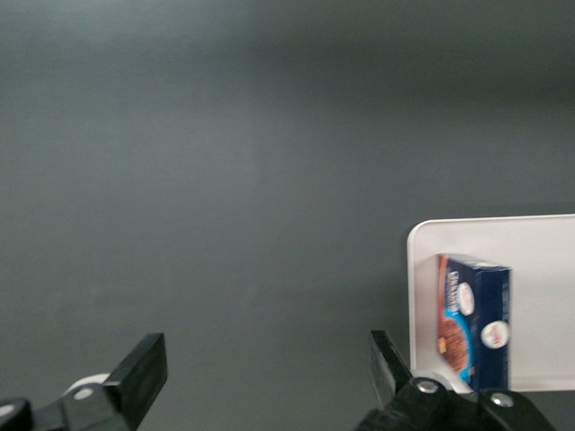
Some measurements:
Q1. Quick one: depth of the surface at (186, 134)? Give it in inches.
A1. 20.3 inches or so.

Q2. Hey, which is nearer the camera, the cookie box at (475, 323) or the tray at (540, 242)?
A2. That's the cookie box.

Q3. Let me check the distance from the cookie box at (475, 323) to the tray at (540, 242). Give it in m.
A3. I get 0.205 meters.

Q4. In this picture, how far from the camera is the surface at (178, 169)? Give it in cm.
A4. 51.8 centimeters from the camera.

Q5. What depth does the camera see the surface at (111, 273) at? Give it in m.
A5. Its depth is about 0.525 meters.

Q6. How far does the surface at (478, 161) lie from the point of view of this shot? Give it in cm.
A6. It's 51.3 centimeters away.

